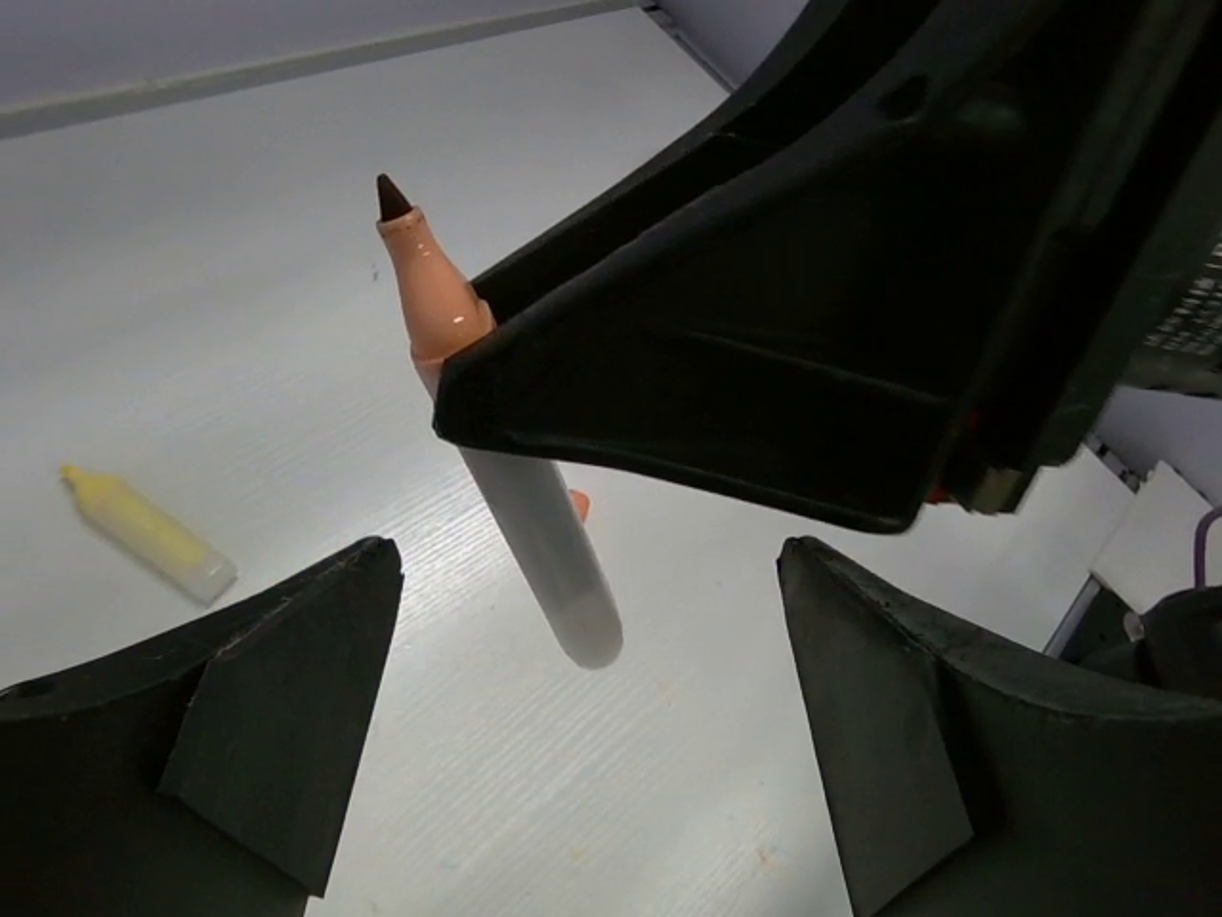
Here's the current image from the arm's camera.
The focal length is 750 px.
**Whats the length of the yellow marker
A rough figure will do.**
~10 centimeters

